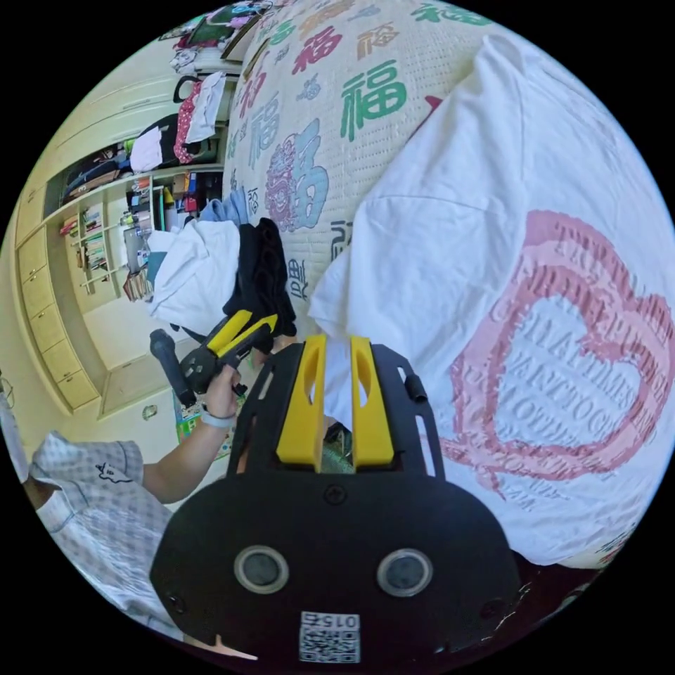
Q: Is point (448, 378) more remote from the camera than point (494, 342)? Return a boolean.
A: true
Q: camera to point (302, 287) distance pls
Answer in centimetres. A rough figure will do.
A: roughly 30 centimetres
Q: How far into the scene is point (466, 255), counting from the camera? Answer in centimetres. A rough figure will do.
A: roughly 10 centimetres
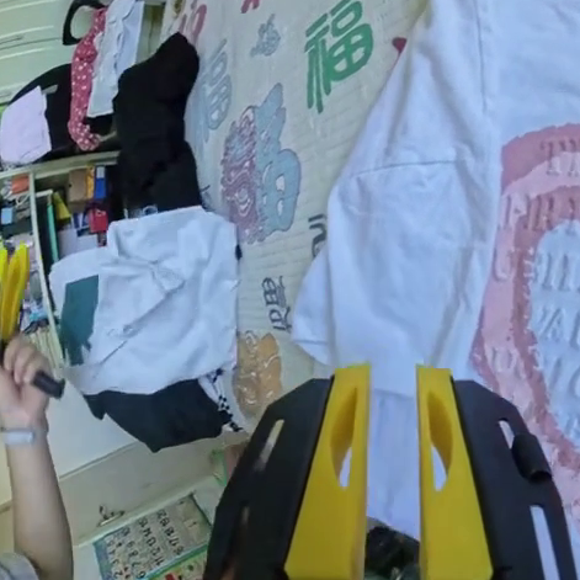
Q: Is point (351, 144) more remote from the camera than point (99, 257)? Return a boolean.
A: false
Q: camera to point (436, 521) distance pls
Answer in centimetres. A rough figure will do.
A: roughly 5 centimetres
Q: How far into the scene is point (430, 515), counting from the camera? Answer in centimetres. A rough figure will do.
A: roughly 6 centimetres
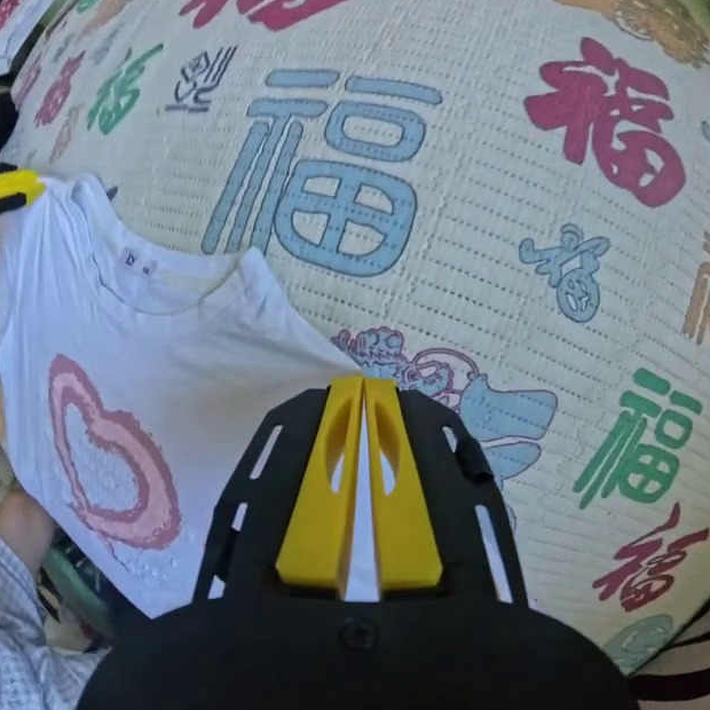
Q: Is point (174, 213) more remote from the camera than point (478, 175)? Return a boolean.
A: true
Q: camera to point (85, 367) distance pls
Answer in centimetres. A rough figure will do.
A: roughly 24 centimetres
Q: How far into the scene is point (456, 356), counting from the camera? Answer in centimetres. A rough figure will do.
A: roughly 17 centimetres
